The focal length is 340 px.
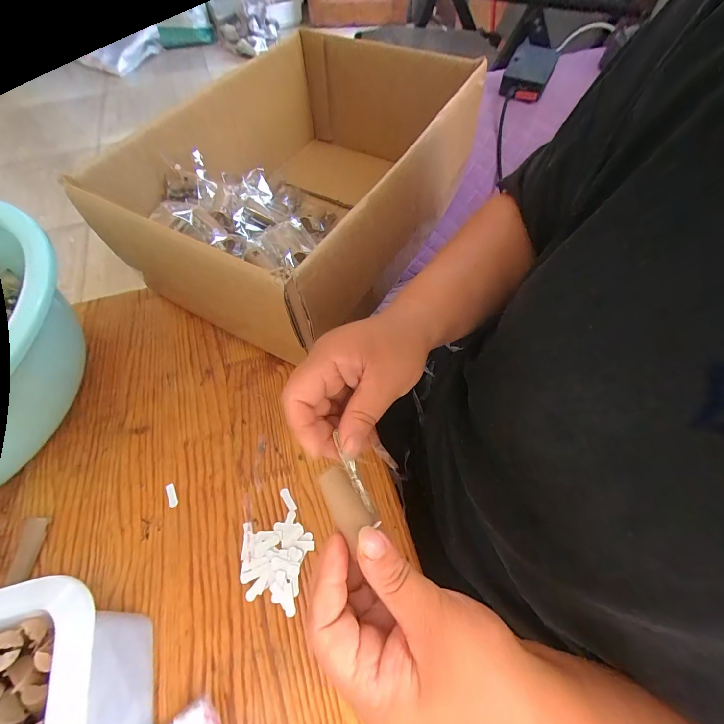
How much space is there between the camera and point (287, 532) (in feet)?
0.98

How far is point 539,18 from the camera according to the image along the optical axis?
2.754 feet

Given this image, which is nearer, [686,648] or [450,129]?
[686,648]

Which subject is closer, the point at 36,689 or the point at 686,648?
the point at 686,648

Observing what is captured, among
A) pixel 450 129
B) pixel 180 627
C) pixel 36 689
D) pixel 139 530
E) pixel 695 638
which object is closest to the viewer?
pixel 695 638

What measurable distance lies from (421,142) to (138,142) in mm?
290

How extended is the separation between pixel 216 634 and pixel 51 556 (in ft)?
0.56

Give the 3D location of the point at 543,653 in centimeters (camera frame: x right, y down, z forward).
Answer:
(9.9, 15.9, 18.5)

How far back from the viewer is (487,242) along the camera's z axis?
308mm

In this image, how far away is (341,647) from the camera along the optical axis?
6.27 inches

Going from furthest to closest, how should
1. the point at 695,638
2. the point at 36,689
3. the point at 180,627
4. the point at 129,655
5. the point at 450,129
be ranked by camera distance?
1. the point at 450,129
2. the point at 180,627
3. the point at 129,655
4. the point at 36,689
5. the point at 695,638

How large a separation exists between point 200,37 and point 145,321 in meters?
2.08

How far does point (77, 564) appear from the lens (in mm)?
301

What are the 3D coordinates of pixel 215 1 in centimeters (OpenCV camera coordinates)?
(-73.1, -179.4, 168.5)

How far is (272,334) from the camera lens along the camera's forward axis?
12.80 inches

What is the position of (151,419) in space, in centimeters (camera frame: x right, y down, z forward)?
(-22.4, 6.1, 36.1)

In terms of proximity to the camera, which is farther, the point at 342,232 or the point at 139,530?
the point at 139,530

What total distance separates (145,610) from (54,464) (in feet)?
0.57

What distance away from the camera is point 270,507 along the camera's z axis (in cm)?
31.2

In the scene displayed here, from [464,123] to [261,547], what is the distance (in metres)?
0.51

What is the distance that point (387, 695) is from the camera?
0.15 meters

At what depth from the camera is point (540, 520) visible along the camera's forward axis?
8.33 inches

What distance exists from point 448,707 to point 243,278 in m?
0.28
